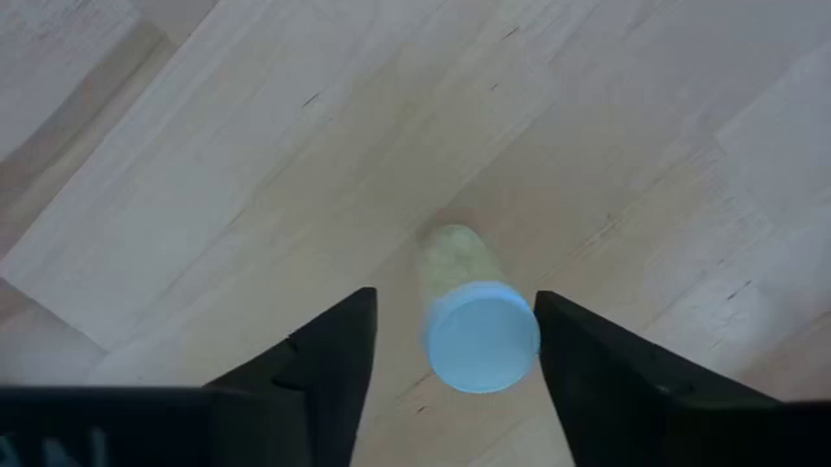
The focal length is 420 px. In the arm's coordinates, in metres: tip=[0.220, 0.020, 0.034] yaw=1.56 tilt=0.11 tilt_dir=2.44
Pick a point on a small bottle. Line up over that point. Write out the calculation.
Small bottle: at (483, 330)
Going straight down, the gripper lands at: (458, 310)
Error right in the image ≈ 0.003 m
Error up in the image ≈ 0.002 m
Image right, in the arm's axes = (cos(yaw), sin(yaw)) = (cos(1.56), sin(1.56)) = (0.011, 1.000)
Image up, in the arm's axes = (-sin(yaw), cos(yaw)) = (-1.000, 0.011)
Move = error right · image right + error up · image up = 0.003 · (0.011, 1.000) + 0.002 · (-1.000, 0.011) = (-0.002, 0.003) m
New position = tip + move = (0.220, 0.020) + (-0.002, 0.003) = (0.218, 0.023) m
Length of the move = √((-0.002)² + 0.003²) = 0.004 m
Lined up before the move (within 0.02 m)? 0.004 < 0.02, so yes
